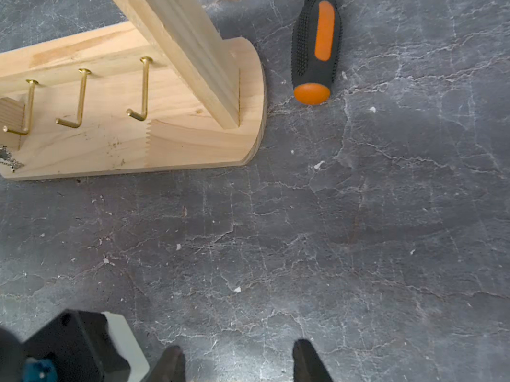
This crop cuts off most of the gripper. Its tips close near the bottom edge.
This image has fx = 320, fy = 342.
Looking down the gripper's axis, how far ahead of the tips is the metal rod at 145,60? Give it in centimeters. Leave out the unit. 11.8
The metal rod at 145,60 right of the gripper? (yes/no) No
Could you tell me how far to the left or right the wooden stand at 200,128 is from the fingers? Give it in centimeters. left 2.8
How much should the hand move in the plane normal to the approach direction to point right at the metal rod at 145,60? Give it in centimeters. left 4.9, up 6.9
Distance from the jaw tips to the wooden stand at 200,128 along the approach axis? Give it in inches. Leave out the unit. 6.6
